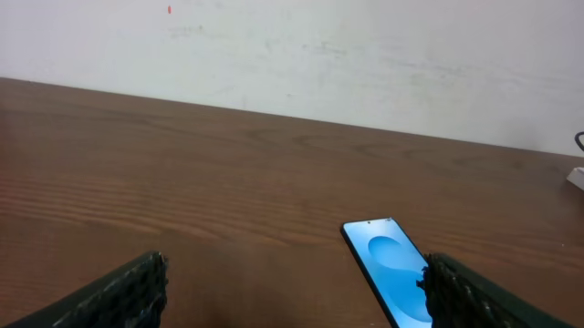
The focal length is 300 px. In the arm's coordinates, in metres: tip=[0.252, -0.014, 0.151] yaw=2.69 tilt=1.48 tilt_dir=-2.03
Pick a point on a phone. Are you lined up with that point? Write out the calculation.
Phone: pixel (386, 253)
Spot straight below the gripper: below the picture
Error right in the picture ≈ 0.125 m
Error up in the picture ≈ 0.161 m
Picture right, in the arm's axes = (cos(yaw), sin(yaw)) = (cos(2.69), sin(2.69)) = (-0.900, 0.436)
Picture up, in the arm's axes = (-sin(yaw), cos(yaw)) = (-0.436, -0.900)
Move = error right × picture right + error up × picture up = 0.125 × (-0.900, 0.436) + 0.161 × (-0.436, -0.900) = (-0.183, -0.090) m
Goal = tip + move = (0.252, -0.014) + (-0.183, -0.090) = (0.069, -0.104) m
Distance to move = √((-0.183)² + (-0.090)²) = 0.204 m
Lined up (within 0.02 m)? 0.204 ≥ 0.02, so no
